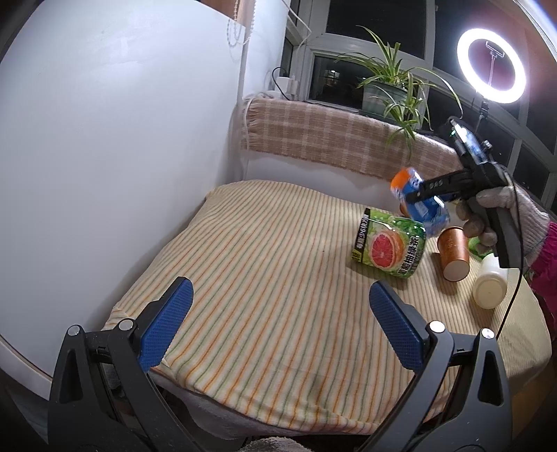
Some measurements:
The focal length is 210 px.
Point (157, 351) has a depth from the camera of 6.3 cm.
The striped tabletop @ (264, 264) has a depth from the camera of 27.5 cm.
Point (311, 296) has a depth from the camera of 23.9 cm.
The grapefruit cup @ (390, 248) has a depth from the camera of 24.6 cm.
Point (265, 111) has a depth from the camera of 46.1 cm.
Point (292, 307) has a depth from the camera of 22.3 cm.
